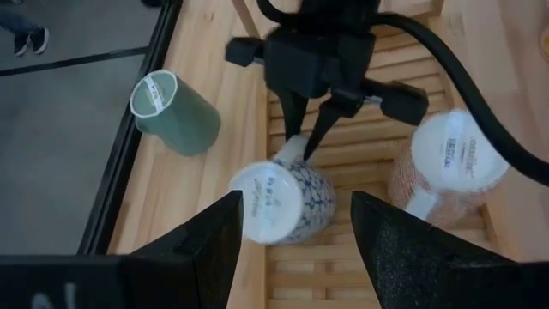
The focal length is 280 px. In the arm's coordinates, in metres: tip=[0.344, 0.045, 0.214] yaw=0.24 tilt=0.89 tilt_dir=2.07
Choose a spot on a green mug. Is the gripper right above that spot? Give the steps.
Green mug: pixel (177, 117)
Spot straight below the gripper: (349, 271)
Error right in the picture ≈ -0.182 m
Error up in the picture ≈ 0.176 m
Picture right, in the arm's axes = (cos(yaw), sin(yaw)) = (cos(0.24), sin(0.24)) = (0.971, 0.238)
Picture up, in the arm's axes = (-sin(yaw), cos(yaw)) = (-0.238, 0.971)
Move = error right × picture right + error up × picture up = -0.182 × (0.971, 0.238) + 0.176 × (-0.238, 0.971) = (-0.219, 0.128) m
New position = tip + move = (0.344, 0.045) + (-0.219, 0.128) = (0.125, 0.173) m
Length of the move = √((-0.219)² + 0.128²) = 0.254 m
Lined up (within 0.02 m)? 0.254 ≥ 0.02, so no
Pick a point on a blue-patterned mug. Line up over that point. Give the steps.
Blue-patterned mug: pixel (288, 194)
Spot straight below the gripper: (349, 271)
Error right in the picture ≈ -0.035 m
Error up in the picture ≈ 0.050 m
Picture right, in the arm's axes = (cos(yaw), sin(yaw)) = (cos(0.24), sin(0.24)) = (0.971, 0.238)
Picture up, in the arm's axes = (-sin(yaw), cos(yaw)) = (-0.238, 0.971)
Move = error right × picture right + error up × picture up = -0.035 × (0.971, 0.238) + 0.050 × (-0.238, 0.971) = (-0.046, 0.040) m
New position = tip + move = (0.344, 0.045) + (-0.046, 0.040) = (0.298, 0.085) m
Length of the move = √((-0.046)² + 0.040²) = 0.061 m
Lined up before moving (within 0.02 m)? 0.061 ≥ 0.02, so no
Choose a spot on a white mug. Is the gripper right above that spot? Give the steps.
White mug: pixel (450, 166)
Spot straight below the gripper: (349, 271)
Error right in the picture ≈ 0.092 m
Error up in the picture ≈ 0.059 m
Picture right, in the arm's axes = (cos(yaw), sin(yaw)) = (cos(0.24), sin(0.24)) = (0.971, 0.238)
Picture up, in the arm's axes = (-sin(yaw), cos(yaw)) = (-0.238, 0.971)
Move = error right × picture right + error up × picture up = 0.092 × (0.971, 0.238) + 0.059 × (-0.238, 0.971) = (0.075, 0.079) m
New position = tip + move = (0.344, 0.045) + (0.075, 0.079) = (0.419, 0.124) m
Length of the move = √(0.075² + 0.079²) = 0.109 m
Lined up (within 0.02 m)? 0.109 ≥ 0.02, so no
